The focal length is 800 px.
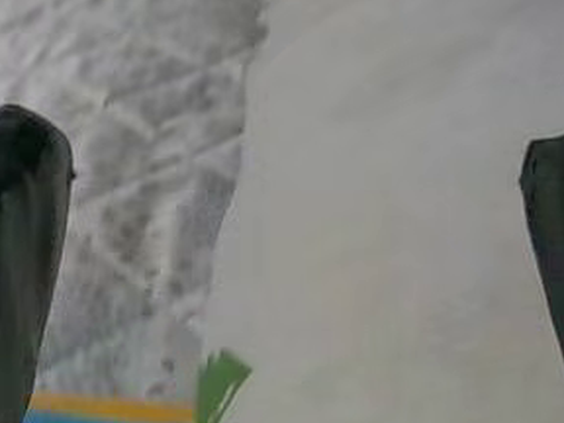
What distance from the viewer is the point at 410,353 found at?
7.39 inches

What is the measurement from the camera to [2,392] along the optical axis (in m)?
0.079

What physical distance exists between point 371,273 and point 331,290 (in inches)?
0.48

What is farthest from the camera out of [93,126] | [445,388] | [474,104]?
[93,126]

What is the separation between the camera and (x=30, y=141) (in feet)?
0.297

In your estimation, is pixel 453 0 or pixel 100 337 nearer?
pixel 453 0

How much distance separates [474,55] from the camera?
0.259 meters

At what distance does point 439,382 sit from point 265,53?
248 mm

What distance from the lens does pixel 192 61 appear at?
634 mm

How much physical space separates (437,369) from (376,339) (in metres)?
0.020

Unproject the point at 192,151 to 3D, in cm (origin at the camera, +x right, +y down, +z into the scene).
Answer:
(-5.8, -3.9, 51.6)

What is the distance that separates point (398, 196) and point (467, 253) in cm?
3.5

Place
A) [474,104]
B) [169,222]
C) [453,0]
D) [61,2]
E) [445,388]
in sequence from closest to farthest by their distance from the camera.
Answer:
[445,388] → [474,104] → [453,0] → [169,222] → [61,2]

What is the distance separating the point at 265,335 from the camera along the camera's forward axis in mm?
227

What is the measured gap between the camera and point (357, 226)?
0.231 meters

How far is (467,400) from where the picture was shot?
0.562 ft

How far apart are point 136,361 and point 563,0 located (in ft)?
0.764

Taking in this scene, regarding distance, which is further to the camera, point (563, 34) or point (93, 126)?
point (93, 126)

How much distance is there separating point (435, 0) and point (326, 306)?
5.75 inches

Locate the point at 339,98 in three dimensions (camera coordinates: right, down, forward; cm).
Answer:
(2.1, -4.1, 28.8)

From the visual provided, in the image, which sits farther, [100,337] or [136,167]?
[136,167]

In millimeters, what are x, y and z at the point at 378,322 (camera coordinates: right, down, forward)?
(23, 26, 200)

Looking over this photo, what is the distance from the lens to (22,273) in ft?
0.269
